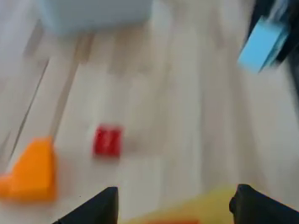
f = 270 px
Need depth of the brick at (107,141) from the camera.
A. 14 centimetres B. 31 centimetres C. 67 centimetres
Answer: B. 31 centimetres
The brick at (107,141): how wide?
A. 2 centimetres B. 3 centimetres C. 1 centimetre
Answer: B. 3 centimetres
